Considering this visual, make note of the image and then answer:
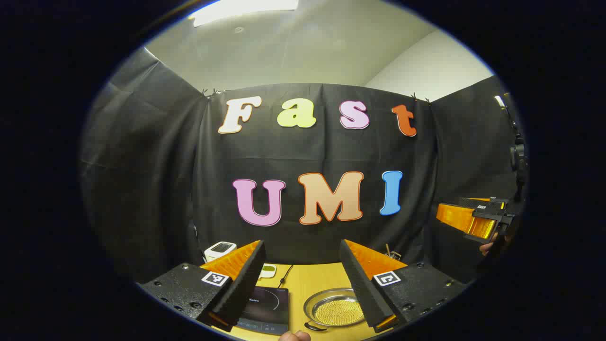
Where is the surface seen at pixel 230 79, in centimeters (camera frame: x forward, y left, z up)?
(118.6, 78.6, 114.3)

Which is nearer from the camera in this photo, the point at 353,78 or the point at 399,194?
the point at 399,194

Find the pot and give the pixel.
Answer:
(334,309)

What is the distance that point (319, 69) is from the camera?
1305 mm

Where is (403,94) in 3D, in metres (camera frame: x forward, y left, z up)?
(0.853, -0.806, 0.725)

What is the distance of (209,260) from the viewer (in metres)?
0.51

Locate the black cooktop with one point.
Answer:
[266,306]

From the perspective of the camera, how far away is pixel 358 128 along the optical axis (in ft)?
2.58

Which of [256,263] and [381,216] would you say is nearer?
[256,263]

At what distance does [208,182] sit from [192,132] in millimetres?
402

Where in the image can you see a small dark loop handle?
(314, 327)

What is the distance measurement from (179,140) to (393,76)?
1829 mm

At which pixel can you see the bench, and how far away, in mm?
(307,277), 617 mm

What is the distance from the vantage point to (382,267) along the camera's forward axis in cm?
7.7

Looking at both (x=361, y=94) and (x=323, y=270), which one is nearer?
(x=323, y=270)

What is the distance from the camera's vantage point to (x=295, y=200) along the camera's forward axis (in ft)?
2.50

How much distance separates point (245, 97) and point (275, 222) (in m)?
0.90

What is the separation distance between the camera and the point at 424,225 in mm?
766

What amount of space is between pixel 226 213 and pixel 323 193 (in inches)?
22.19

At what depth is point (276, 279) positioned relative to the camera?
58.7 centimetres

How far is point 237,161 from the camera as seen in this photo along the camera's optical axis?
0.78m
